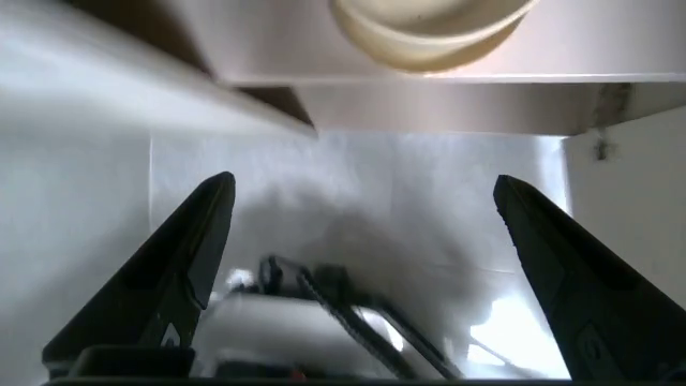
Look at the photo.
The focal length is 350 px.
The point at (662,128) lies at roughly 14 inches from the camera.
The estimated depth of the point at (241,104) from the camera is 15 inches.
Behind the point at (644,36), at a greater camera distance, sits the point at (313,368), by 10 inches.
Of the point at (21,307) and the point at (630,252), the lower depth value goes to the point at (630,252).
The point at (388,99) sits 24 inches from the camera.
